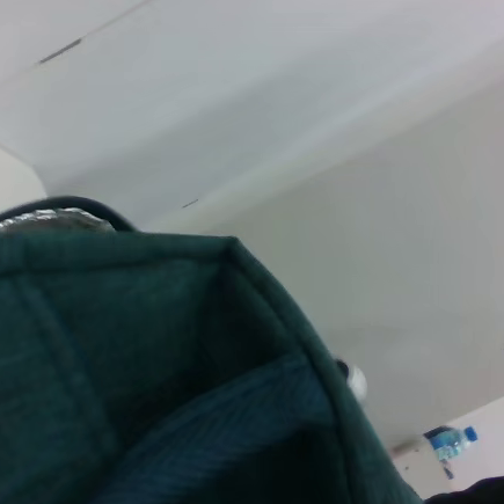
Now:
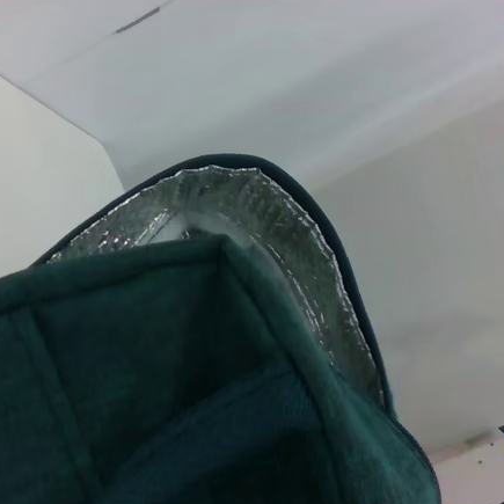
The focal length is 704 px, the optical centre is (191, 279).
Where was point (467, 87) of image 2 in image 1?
[379, 113]
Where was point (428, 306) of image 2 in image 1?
[353, 320]
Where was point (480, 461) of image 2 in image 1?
[407, 468]
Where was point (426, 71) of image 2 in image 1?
[339, 98]
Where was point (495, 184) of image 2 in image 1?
[411, 204]
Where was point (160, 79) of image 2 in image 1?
[85, 105]
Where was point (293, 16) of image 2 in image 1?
[208, 48]
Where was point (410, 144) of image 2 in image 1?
[332, 167]
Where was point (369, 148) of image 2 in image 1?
[292, 171]
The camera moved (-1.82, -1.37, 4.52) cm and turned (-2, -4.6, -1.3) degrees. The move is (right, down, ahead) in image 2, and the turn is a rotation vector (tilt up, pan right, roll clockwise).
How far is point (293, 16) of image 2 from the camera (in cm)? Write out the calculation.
In image 1: (208, 48)
Lens distortion: small
With the camera's turn undone = (208, 48) rotated by (2, 4.6, 1.3) degrees = (271, 20)
Shift in x = 271 - 293 = -22 px
Pixels from centre = 271 - 191 = 80 px
Depth = (focal length × move right - pixels from centre × move ahead) / shift = (704 × (-1.82) - 80 × 4.52) / (-22) = (-1281.28 - 361.6) / (-22) = -1642.88 / (-22) = 74.7 cm
